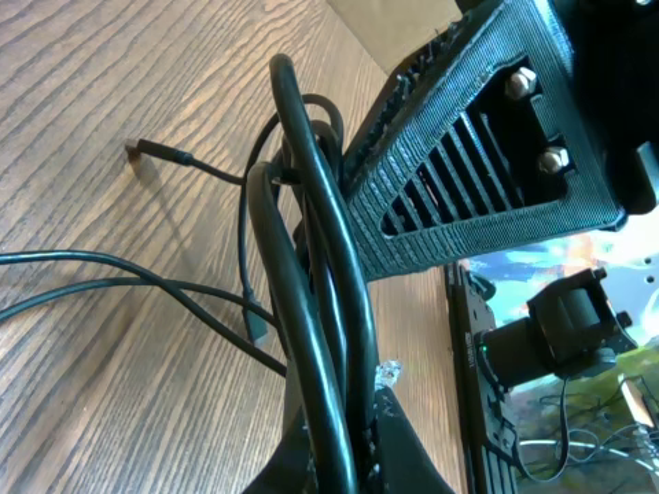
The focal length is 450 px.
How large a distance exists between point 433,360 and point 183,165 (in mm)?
301

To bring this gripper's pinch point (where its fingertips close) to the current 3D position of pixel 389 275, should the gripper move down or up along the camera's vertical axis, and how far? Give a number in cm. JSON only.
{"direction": "up", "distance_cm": 2.7}

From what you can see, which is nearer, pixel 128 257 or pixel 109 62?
pixel 128 257

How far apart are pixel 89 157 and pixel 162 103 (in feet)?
0.283

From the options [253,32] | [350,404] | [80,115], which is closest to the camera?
[350,404]

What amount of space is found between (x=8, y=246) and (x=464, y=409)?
392 millimetres

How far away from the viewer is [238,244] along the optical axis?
0.316 meters

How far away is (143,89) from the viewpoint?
0.319 meters

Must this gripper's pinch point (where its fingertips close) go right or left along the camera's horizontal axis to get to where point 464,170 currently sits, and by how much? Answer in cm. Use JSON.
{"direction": "right", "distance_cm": 2.9}

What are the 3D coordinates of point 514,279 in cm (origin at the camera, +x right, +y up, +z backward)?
(50.3, -8.8, -118.1)

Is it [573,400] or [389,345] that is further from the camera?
[573,400]

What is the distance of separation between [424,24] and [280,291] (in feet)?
2.753

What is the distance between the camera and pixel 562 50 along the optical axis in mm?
104

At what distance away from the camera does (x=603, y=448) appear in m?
1.223

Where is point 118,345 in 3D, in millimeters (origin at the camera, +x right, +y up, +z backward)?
(-101, -47, -221)

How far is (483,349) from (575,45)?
0.399 meters

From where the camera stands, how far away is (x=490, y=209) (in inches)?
4.58

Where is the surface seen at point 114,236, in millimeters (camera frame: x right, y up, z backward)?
(-115, 5, -248)

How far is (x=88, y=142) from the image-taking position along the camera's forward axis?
0.264 m

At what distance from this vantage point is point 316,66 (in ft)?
1.912

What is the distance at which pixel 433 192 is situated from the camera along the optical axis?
114 mm

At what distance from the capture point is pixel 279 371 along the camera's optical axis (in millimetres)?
282

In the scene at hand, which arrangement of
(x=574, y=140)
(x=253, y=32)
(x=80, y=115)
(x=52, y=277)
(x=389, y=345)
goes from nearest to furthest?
(x=574, y=140), (x=52, y=277), (x=80, y=115), (x=389, y=345), (x=253, y=32)

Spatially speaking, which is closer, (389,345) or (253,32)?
(389,345)

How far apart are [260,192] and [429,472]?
46 mm

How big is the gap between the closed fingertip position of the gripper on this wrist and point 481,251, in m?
0.051

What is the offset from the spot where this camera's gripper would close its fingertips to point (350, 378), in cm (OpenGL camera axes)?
(-0.3, 1.4, 2.7)
